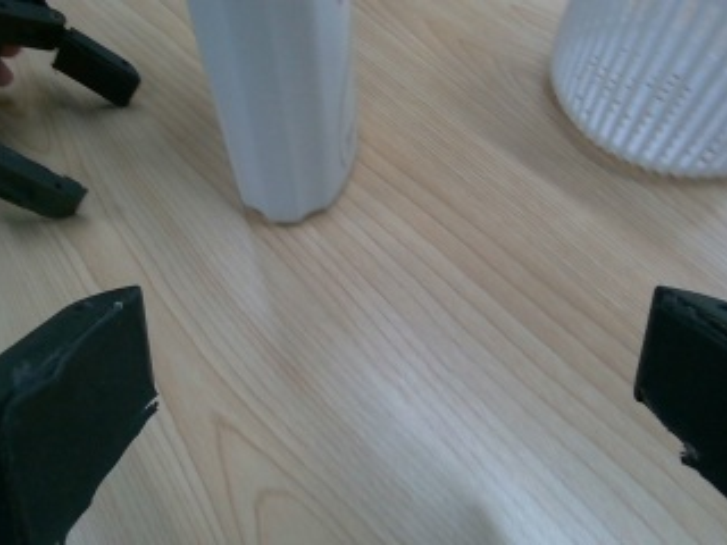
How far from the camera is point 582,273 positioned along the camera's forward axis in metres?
0.20

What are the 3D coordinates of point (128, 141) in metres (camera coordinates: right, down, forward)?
(-0.124, -0.069, 0.256)

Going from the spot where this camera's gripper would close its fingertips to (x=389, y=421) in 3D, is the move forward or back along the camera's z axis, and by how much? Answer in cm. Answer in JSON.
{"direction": "forward", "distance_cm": 5.8}

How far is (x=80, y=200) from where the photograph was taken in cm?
21.9

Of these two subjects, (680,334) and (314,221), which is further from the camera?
(314,221)

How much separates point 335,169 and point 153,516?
0.14 m

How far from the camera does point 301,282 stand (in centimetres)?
20.4

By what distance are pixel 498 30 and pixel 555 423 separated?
24.4cm

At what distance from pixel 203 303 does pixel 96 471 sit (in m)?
0.14

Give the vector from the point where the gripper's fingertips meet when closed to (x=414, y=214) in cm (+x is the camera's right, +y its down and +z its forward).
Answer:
(1.7, -3.2, 11.1)

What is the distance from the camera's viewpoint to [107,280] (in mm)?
207

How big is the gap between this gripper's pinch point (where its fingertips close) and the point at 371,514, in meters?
0.08

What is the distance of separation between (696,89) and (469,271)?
11.0 centimetres

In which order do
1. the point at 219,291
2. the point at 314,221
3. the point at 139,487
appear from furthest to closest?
the point at 314,221 > the point at 219,291 > the point at 139,487

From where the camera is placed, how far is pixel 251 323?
194 millimetres

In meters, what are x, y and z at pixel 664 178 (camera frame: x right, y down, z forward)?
(0.140, -0.044, 0.233)

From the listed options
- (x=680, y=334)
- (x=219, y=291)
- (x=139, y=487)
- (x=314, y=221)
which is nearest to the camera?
(x=680, y=334)

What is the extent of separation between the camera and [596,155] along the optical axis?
24.2cm

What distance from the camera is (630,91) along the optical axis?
0.683 ft

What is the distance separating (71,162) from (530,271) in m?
0.23

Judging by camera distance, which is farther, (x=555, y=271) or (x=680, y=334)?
(x=555, y=271)

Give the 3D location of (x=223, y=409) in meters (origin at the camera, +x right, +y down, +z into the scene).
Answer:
(-0.050, 0.049, 0.174)

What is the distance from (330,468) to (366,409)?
0.076ft

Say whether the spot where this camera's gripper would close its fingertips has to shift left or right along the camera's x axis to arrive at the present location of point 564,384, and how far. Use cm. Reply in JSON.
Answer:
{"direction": "right", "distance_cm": 6.6}

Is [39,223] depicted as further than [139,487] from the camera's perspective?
Yes

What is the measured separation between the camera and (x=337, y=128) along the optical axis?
19.7cm

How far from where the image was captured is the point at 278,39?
156 mm
